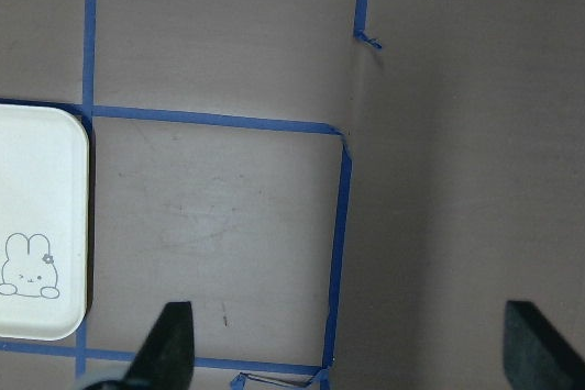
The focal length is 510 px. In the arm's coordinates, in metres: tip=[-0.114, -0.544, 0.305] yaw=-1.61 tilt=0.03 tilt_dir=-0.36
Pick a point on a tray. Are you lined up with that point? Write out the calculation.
Tray: pixel (23, 154)
Spot straight below the gripper: (326, 162)
Offset right in the picture: about -0.278 m
Offset up in the picture: about 0.013 m
Picture right, in the arm's axes = (cos(yaw), sin(yaw)) = (cos(-1.61), sin(-1.61)) = (-0.039, -0.999)
Picture up, in the arm's axes = (-sin(yaw), cos(yaw)) = (0.999, -0.039)
Move = offset right * picture right + offset up * picture up = -0.278 * (-0.039, -0.999) + 0.013 * (0.999, -0.039) = (0.024, 0.277) m
Target = tip + move = (-0.114, -0.544) + (0.024, 0.277) = (-0.090, -0.267) m
Length of the move = sqrt(0.024^2 + 0.277^2) = 0.278 m
Lined up (within 0.02 m)? 0.278 >= 0.02, so no
